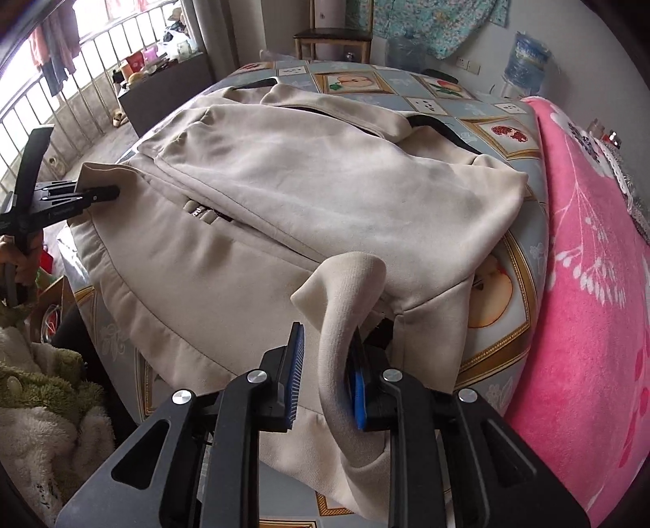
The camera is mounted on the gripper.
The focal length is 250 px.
For the log: distance between the point at (519, 390) and the point at (363, 127) (inches)?
11.8
Note to self: check how much farther the point at (199, 114) is from the camera than the point at (363, 127). I need it in inches.
1.6
How far into the scene is the point at (180, 273), counting from the camera (inches)?
6.9
Is the gap between the camera and the point at (519, 390) smaller than 11 inches? (Y/N)
Y
